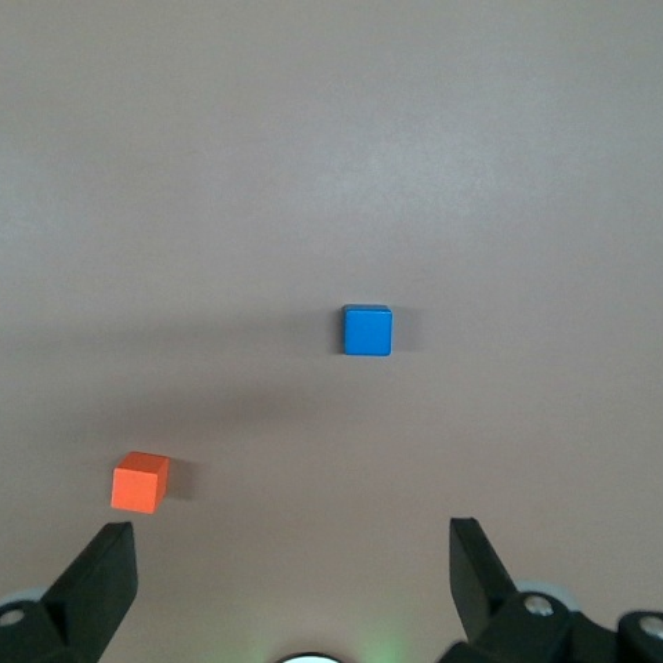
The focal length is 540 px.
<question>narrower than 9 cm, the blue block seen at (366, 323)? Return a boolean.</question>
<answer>true</answer>
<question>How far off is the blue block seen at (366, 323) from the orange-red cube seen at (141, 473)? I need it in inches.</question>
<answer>Around 12.0 in, point to point.</answer>
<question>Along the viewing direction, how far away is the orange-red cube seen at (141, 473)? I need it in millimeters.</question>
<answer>Maybe 602 mm.</answer>
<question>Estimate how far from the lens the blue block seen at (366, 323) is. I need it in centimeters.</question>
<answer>56.9 cm.</answer>
